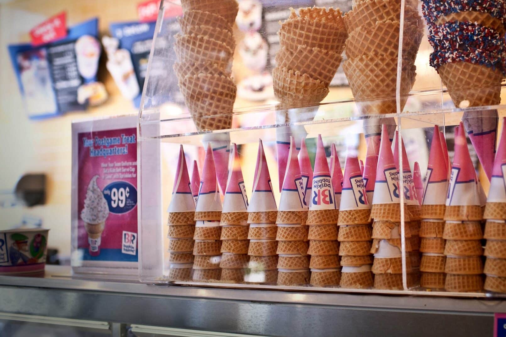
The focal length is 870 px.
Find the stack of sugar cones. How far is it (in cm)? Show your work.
Location: (463, 223)
Edges: (461, 123), (463, 291)
Size in the image = √((463 - 461)² + (291 - 123)²) = 168 px
Physical size ≈ 22.3 cm
Distance = focal length · physical size / size in the image = 870 · 22.3 / 168 = 115.5 cm
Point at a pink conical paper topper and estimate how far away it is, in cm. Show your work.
Location: (322, 182)
Edges: (320, 135), (323, 208)
Size in the image = √((323 - 320)² + (208 - 135)²) = 73 px
Physical size ≈ 10.6 cm
Distance = focal length · physical size / size in the image = 870 · 10.6 / 73 = 126.3 cm
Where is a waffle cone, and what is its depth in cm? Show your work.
Location: (312, 35)
Edges: (278, 31), (345, 39)
Size in the image = √((345 - 278)² + (39 - 31)²) = 67 px
Physical size ≈ 10.1 cm
Distance = focal length · physical size / size in the image = 870 · 10.1 / 67 = 131.1 cm
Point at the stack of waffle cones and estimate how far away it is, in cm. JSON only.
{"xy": [382, 35], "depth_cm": 125.6}
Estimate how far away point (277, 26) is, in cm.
132.8
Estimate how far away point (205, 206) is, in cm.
133.7
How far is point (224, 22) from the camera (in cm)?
137.6
